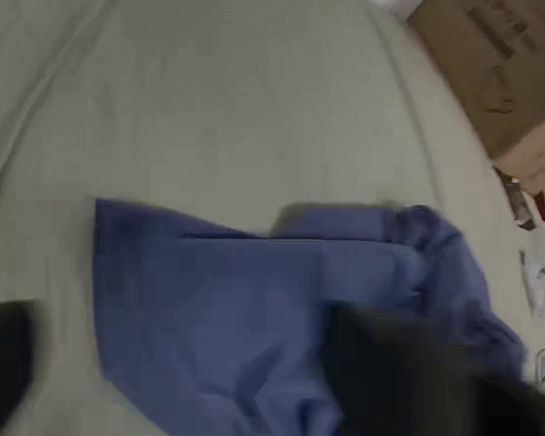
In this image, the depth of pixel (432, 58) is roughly eighty-eight centimetres.
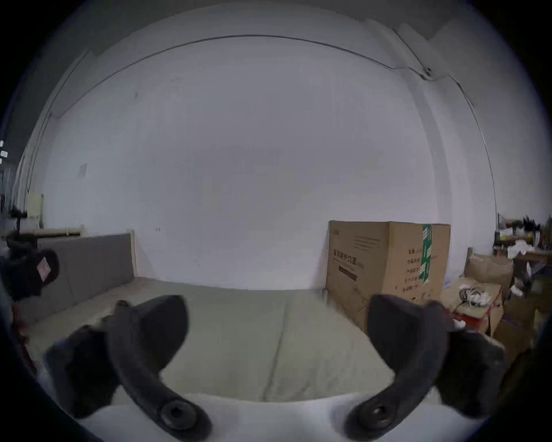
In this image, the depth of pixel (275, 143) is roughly one hundred nine centimetres.
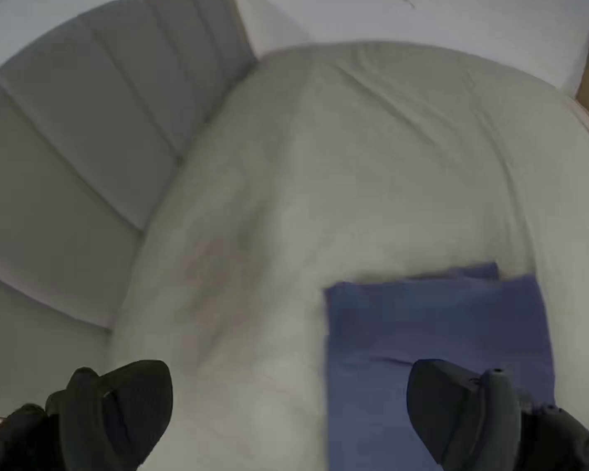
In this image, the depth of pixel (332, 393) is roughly seventeen centimetres.
